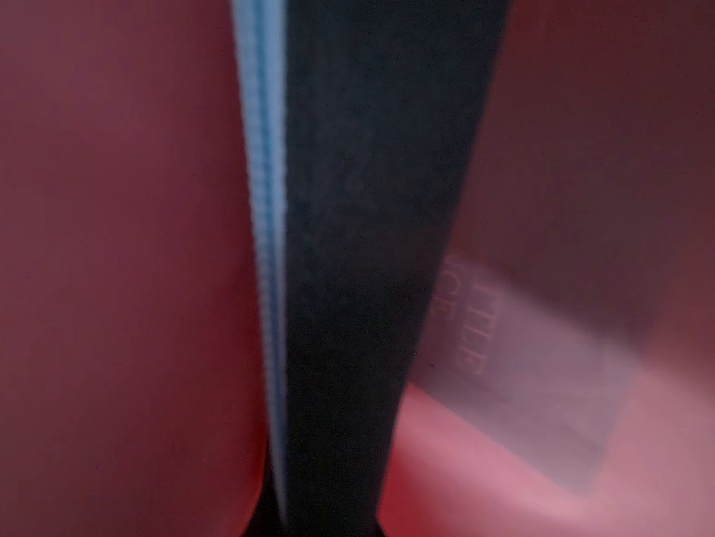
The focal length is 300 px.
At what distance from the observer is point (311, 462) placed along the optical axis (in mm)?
53

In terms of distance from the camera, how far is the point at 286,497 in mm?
56

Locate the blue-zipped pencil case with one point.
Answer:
(367,223)

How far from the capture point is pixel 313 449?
5.3 centimetres

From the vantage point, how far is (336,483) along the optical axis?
2.20 inches

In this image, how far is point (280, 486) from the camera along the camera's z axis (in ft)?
0.183

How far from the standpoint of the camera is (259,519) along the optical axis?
5.9cm
